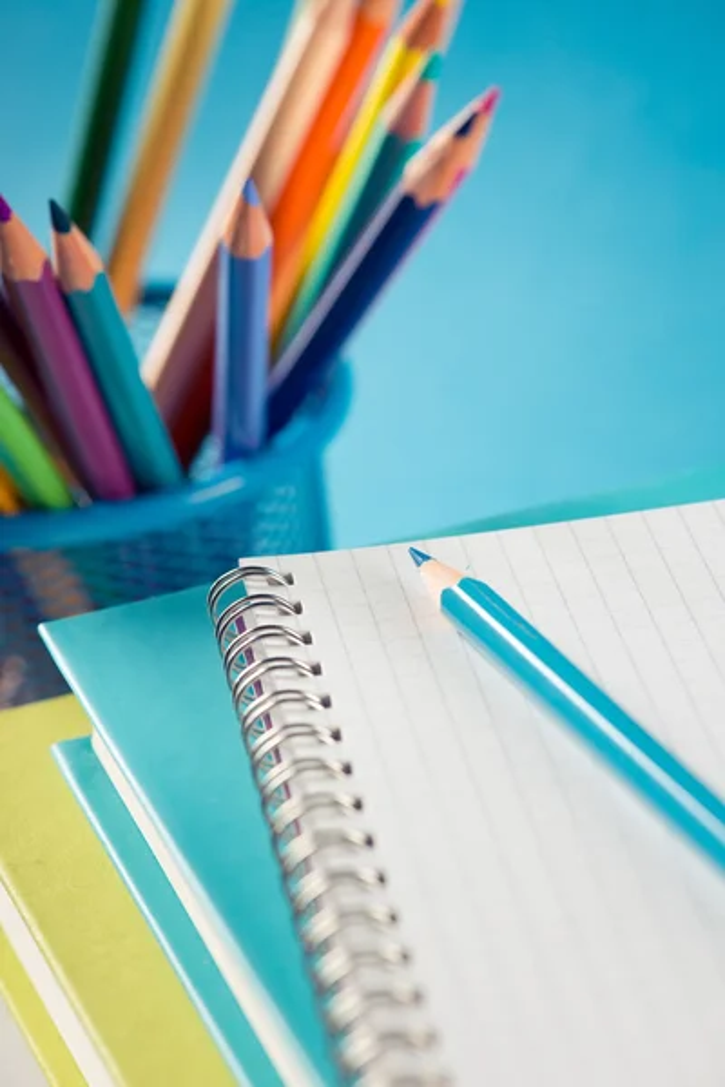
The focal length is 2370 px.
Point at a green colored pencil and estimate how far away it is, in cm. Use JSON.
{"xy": [372, 180], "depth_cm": 36.2}
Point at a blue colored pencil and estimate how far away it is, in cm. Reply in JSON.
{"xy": [377, 258], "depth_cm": 35.3}
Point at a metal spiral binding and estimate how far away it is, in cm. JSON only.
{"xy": [319, 837], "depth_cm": 26.6}
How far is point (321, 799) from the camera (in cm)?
27.1
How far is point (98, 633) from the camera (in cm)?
32.0
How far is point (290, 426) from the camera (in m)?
0.365
